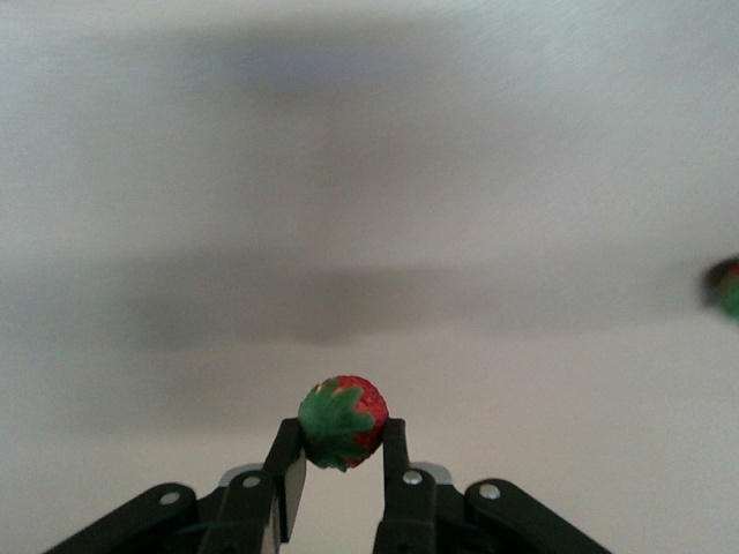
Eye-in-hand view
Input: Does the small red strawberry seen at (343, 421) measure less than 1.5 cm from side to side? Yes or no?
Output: no
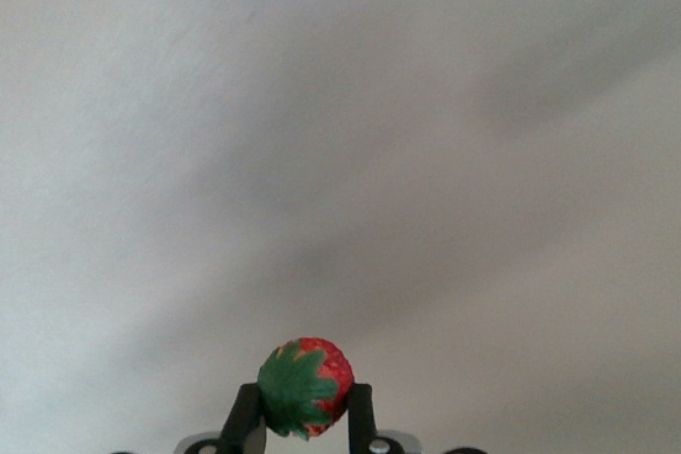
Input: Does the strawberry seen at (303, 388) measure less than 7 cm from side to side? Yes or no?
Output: yes
